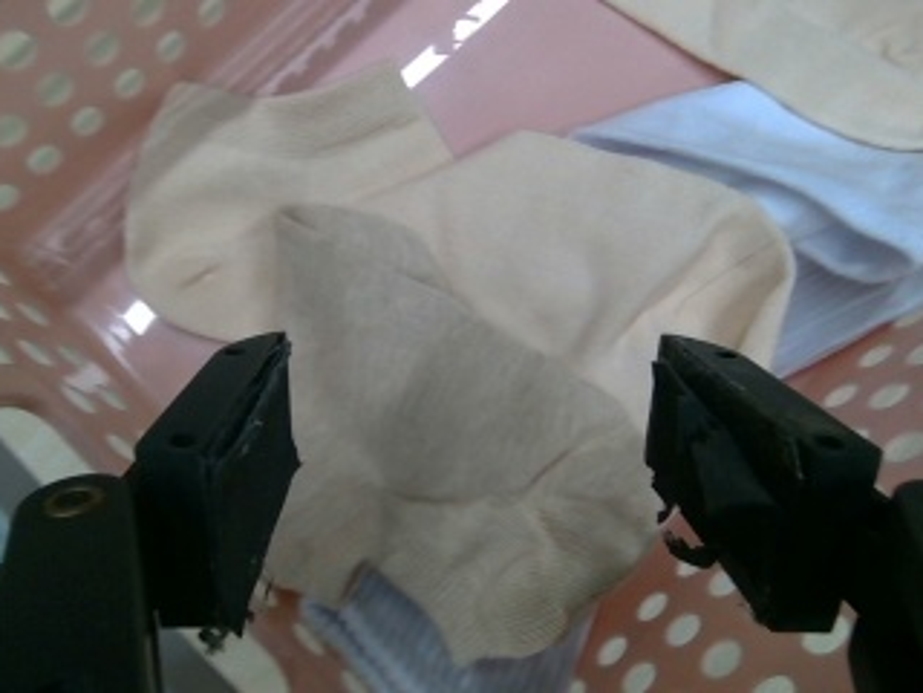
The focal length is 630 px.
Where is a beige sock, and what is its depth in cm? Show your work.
Pixel: (246, 154)
Endpoints: (138, 291), (364, 72)
Span in the image = sqrt((364 - 138)^2 + (291 - 72)^2) = 315 px
Physical span ≈ 9.2 cm
Depth = focal length * physical span / span in the image = 630 * 9.2 / 315 = 18.4 cm
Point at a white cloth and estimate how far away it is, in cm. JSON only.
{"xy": [886, 215], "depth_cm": 15.5}
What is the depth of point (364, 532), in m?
0.150
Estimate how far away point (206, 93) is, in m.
0.178
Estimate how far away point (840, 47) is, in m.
0.191
